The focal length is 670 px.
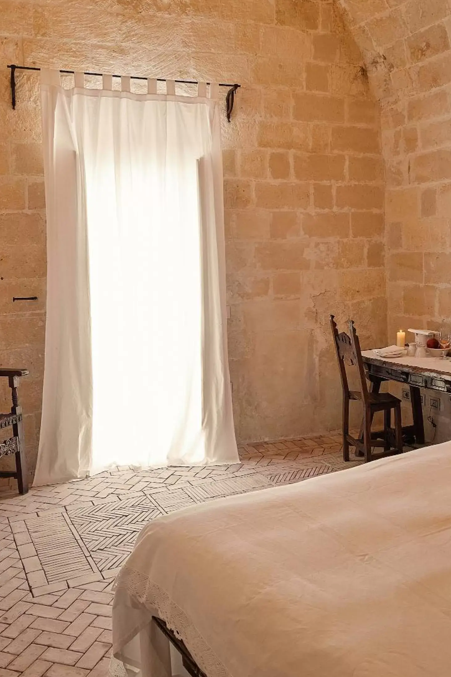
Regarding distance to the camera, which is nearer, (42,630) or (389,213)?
(42,630)

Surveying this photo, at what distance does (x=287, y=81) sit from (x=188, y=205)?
51.2 inches

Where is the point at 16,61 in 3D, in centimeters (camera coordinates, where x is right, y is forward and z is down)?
(-136, 429, -180)

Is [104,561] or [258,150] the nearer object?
[104,561]

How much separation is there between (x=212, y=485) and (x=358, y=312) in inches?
77.1

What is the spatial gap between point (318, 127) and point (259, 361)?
73.9 inches

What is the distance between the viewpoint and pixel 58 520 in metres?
3.84

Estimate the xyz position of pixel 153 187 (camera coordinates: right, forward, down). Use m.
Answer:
(-0.49, 4.56, -1.04)

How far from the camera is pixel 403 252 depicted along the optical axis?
5.26 metres

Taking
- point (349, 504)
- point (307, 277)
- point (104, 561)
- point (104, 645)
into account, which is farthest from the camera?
point (307, 277)

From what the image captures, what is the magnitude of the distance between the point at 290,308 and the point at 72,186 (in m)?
1.89

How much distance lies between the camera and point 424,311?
16.7ft

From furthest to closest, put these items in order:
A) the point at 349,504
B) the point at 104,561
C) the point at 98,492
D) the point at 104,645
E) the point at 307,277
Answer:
the point at 307,277
the point at 98,492
the point at 104,561
the point at 104,645
the point at 349,504

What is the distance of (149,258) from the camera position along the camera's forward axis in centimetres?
457

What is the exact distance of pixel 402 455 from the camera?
8.30ft

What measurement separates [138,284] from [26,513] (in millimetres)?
1589

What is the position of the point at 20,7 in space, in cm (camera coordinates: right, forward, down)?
(-133, 426, -215)

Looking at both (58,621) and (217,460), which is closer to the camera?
(58,621)

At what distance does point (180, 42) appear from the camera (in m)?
4.68

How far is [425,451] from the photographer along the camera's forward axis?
8.51ft

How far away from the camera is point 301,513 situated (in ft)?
6.74

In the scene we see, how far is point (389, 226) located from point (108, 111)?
241 cm

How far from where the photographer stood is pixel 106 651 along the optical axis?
2.55 metres
